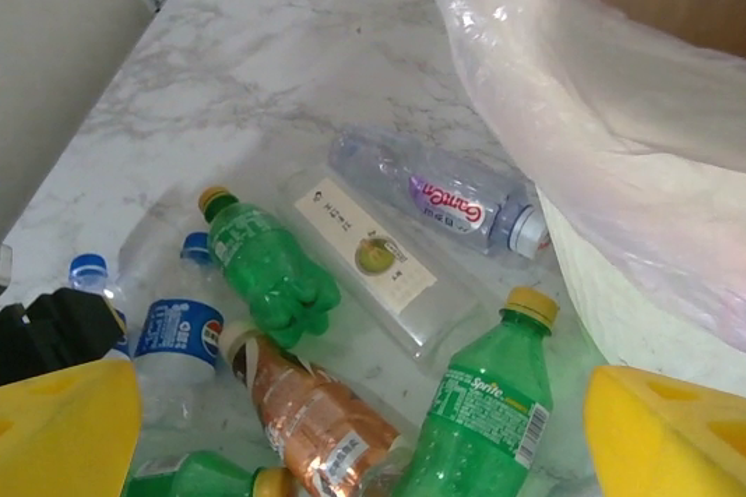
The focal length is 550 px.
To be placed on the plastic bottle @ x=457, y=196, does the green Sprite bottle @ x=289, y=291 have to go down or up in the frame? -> Up.
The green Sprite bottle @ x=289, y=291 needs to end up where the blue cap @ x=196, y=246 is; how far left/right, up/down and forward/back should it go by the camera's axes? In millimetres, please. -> Left: 86 millimeters, up: 22 millimeters and forward: 74 millimeters.
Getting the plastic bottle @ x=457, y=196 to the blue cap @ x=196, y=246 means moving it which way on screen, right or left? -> Left.
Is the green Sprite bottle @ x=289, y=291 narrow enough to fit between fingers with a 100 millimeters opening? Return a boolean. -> True
